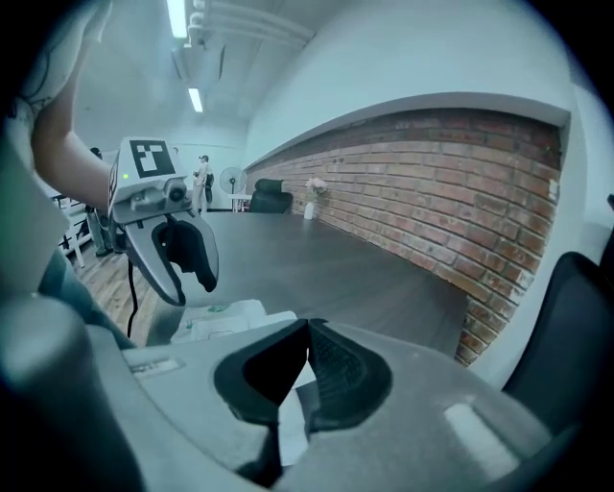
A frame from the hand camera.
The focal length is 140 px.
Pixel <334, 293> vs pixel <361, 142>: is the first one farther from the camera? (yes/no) No
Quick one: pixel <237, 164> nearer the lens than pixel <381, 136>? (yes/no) No
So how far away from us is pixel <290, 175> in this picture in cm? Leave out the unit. 157.5
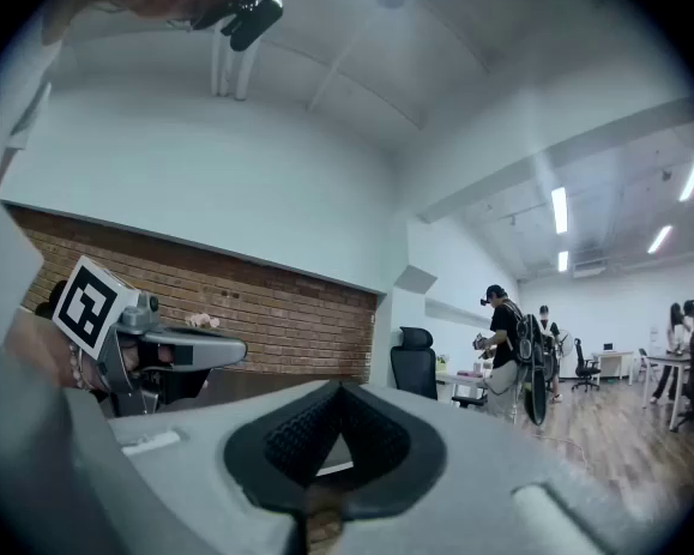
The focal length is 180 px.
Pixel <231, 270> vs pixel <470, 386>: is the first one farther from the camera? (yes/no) No
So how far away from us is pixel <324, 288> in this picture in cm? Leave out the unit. 135.0
